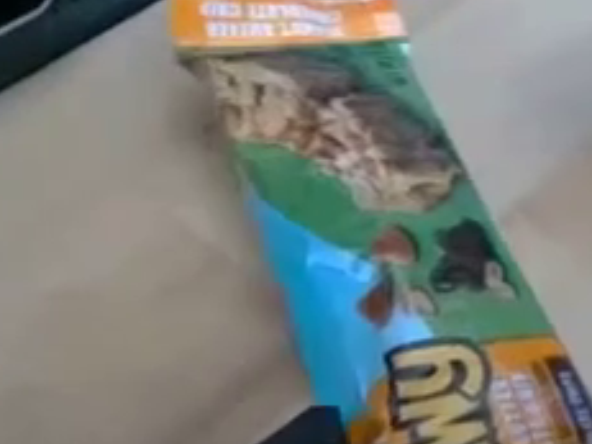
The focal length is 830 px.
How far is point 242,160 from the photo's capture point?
0.131 m

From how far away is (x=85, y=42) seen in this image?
184mm

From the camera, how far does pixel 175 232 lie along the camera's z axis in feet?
0.478

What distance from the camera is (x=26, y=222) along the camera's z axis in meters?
0.152

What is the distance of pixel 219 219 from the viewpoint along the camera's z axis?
0.480 ft

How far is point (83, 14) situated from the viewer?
0.184 metres

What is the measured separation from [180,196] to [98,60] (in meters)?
0.044

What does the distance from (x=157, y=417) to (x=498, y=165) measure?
72 mm

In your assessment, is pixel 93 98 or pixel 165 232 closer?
pixel 165 232

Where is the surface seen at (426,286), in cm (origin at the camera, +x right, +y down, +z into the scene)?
(1.8, 0.9, 11.1)

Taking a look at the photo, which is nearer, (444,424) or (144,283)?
(444,424)

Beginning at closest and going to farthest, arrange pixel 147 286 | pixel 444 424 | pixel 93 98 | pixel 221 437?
pixel 444 424 < pixel 221 437 < pixel 147 286 < pixel 93 98

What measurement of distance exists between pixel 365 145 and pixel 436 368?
0.136 ft

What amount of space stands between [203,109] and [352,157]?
1.86 inches

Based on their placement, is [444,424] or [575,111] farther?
[575,111]

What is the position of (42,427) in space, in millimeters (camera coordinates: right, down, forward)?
(-36, 30, 124)

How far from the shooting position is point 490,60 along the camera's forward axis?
0.545 feet

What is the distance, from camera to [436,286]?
0.111 meters

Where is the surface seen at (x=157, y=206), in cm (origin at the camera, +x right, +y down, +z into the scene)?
(-2.3, -0.2, 15.0)

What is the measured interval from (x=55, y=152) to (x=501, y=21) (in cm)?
9.2

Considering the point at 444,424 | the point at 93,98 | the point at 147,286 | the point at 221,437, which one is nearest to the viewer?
the point at 444,424

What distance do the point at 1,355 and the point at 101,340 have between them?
15mm

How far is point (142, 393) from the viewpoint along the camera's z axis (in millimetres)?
125
